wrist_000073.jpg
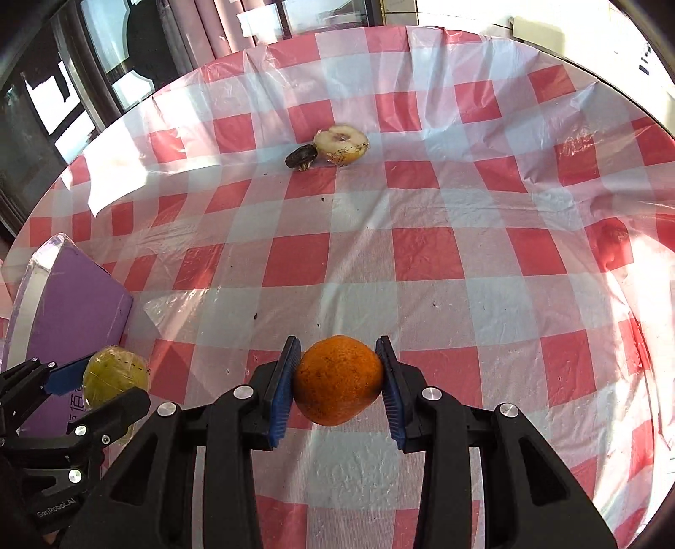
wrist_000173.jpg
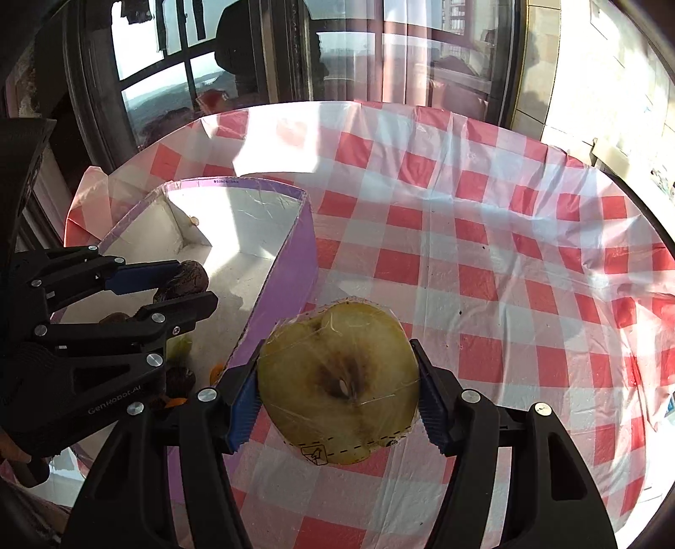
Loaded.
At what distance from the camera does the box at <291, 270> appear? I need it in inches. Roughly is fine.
Approximately 9 in
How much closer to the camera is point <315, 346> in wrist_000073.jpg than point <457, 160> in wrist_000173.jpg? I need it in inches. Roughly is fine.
11 in
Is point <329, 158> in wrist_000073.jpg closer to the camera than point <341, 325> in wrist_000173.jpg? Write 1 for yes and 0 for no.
0
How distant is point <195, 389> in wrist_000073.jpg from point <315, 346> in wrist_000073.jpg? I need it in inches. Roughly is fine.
Approximately 6 in
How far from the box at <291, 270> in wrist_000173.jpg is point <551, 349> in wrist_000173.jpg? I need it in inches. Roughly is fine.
Approximately 13 in
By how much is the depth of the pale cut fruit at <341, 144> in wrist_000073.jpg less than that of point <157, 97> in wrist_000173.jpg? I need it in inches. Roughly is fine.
46 in
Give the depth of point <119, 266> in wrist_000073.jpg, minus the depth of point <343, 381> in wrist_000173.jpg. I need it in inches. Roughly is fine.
8 in
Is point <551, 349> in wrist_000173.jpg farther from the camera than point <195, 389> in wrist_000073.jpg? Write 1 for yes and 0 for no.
1
